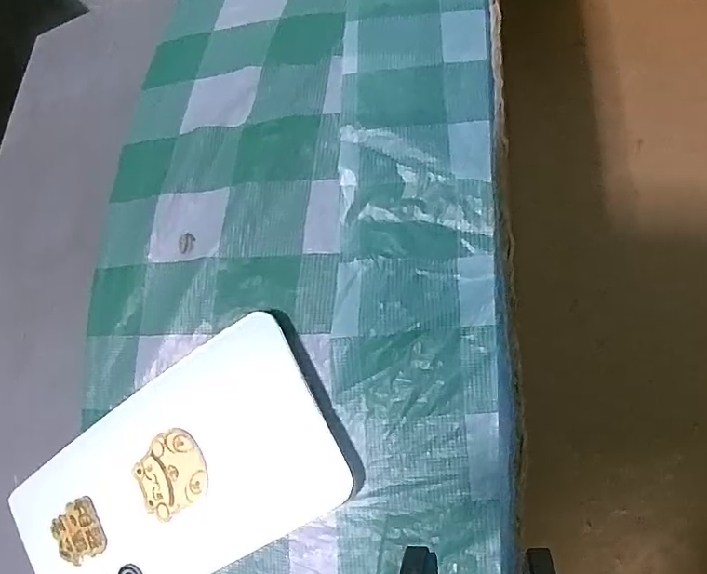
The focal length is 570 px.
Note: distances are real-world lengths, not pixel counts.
line length the point at [350, 533] to the point at [93, 559]	113 mm.
closer to camera (the point at [93, 559] vs the point at [698, 294])	The point at [698, 294].
the point at [220, 197] distance from lens	228 mm.
